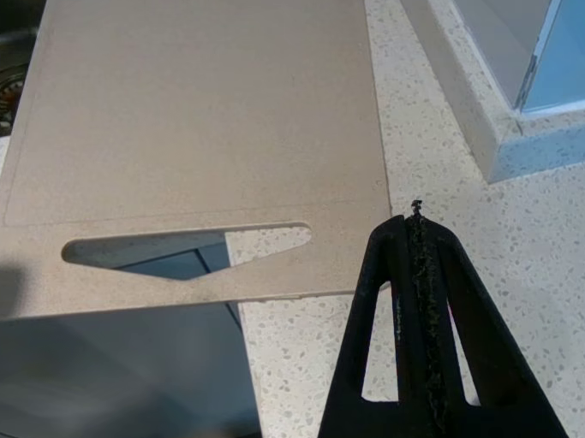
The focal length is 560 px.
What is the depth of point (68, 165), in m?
0.36
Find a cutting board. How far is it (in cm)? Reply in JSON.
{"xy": [195, 106], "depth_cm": 37.7}
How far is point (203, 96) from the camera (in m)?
0.38
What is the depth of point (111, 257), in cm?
33.8
